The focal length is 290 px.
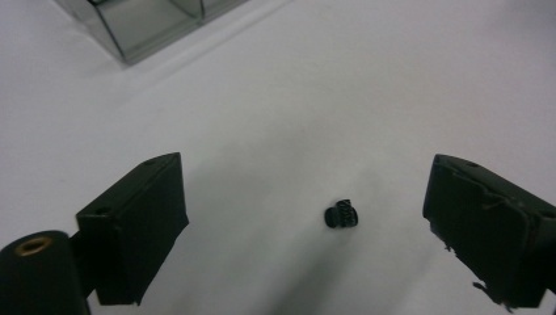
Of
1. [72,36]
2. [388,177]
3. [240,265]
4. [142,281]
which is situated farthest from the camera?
[72,36]

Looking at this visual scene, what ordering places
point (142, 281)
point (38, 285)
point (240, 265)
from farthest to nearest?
point (240, 265)
point (142, 281)
point (38, 285)

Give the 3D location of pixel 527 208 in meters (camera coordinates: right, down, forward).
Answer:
(0.054, 0.011, 0.061)

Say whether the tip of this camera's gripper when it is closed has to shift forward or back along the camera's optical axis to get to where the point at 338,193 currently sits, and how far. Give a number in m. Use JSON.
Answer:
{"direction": "forward", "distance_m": 0.037}

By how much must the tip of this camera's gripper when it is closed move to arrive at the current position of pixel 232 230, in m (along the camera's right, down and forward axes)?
(-0.032, 0.028, 0.025)

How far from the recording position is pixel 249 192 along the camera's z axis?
0.486 feet

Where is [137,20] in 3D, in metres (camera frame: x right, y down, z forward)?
(-0.081, -0.079, 0.162)

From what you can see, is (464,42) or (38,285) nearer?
(38,285)

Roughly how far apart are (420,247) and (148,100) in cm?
17.2

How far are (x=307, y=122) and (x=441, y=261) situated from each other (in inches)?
3.92

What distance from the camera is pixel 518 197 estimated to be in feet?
0.21

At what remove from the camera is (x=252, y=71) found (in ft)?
0.62

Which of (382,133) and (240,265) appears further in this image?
(382,133)

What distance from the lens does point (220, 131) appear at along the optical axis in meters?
0.17

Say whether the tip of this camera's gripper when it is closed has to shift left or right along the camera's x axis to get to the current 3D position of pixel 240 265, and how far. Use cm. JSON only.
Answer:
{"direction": "left", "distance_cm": 2.7}

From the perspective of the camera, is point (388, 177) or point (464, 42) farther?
point (464, 42)

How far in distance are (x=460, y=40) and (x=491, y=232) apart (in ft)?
0.65

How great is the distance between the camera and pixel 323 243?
0.14m

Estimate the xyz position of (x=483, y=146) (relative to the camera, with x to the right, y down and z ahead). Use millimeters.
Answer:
(122, -7, 168)

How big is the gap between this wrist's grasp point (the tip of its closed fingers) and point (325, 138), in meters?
0.06

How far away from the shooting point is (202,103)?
0.570 ft

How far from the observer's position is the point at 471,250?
7.5cm

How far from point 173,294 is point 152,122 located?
9.5cm

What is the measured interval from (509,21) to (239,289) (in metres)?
0.28

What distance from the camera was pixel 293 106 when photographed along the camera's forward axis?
0.575 ft

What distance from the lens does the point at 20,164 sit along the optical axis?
150 millimetres

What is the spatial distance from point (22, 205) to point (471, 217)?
0.19m
